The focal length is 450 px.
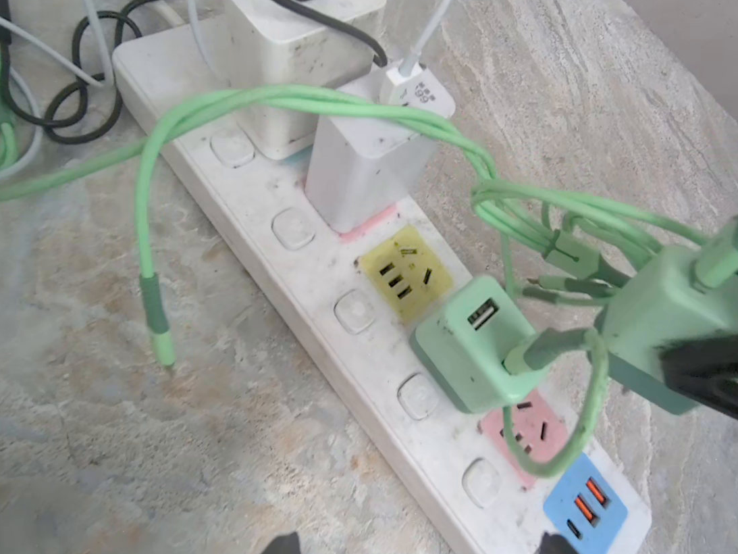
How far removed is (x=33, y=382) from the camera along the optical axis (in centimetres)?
18.4

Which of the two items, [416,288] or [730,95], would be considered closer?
[416,288]

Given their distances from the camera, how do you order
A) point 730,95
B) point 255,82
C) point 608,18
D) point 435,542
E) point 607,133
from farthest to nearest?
point 730,95, point 608,18, point 607,133, point 435,542, point 255,82

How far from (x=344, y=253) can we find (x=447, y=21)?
209 millimetres

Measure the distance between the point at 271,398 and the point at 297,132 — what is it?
0.350 ft

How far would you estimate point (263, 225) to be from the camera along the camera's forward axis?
19.7cm

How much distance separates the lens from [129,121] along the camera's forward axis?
9.11 inches

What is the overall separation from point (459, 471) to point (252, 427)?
8.8 centimetres

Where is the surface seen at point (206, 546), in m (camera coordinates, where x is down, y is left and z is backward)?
(0.096, 0.060, -0.177)

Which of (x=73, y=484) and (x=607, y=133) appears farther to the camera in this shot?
(x=607, y=133)

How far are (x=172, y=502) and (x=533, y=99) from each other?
0.311 meters

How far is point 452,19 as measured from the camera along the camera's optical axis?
12.78 inches

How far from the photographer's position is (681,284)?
0.414 feet

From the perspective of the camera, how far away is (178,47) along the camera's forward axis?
0.710ft

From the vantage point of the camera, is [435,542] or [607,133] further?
[607,133]

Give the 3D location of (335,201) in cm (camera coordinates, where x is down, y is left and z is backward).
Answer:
(-2.8, 1.3, -18.9)

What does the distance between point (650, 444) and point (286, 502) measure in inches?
8.11

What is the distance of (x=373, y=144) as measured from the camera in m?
0.162

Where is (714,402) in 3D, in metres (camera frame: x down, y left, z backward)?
(0.037, -0.110, -0.131)

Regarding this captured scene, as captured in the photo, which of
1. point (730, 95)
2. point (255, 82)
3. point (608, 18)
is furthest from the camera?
point (730, 95)

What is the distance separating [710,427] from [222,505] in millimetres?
284

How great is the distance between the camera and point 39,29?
23.6 centimetres

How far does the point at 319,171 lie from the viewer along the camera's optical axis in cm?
18.8
